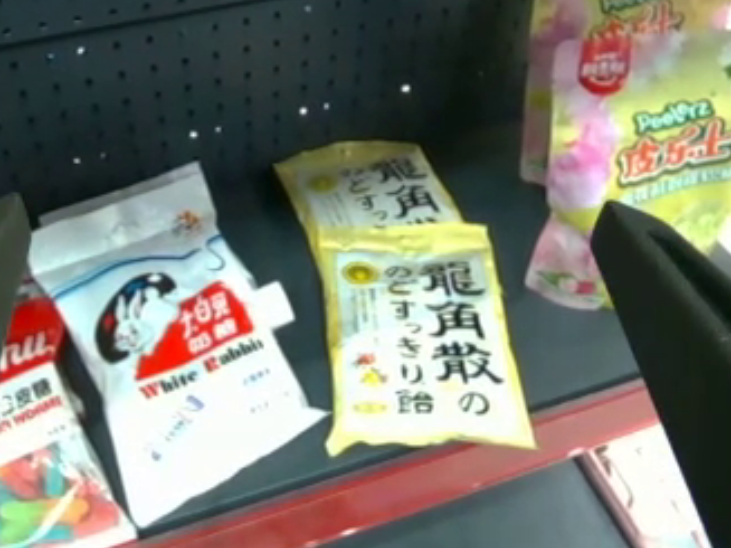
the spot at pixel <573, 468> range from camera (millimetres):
925
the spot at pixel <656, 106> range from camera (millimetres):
498
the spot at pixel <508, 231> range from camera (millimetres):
627
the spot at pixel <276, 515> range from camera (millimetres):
461
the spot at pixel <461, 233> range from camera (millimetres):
594
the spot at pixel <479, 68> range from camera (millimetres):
672
